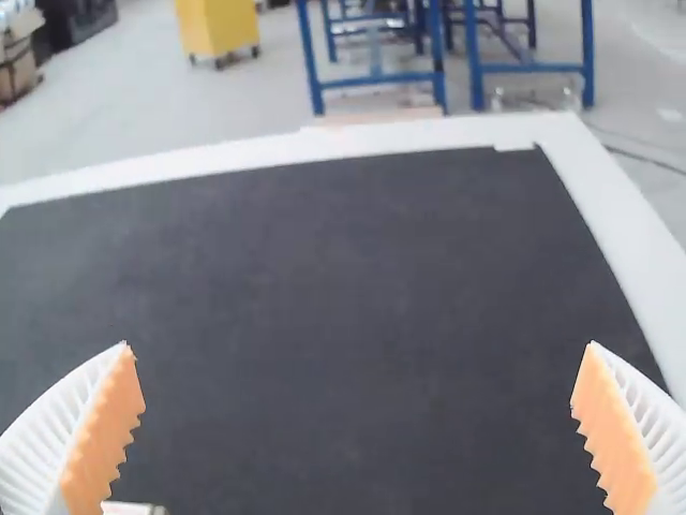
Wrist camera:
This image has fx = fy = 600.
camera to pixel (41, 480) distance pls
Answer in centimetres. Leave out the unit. 9
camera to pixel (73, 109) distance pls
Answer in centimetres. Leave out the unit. 456
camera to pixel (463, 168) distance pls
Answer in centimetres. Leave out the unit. 87
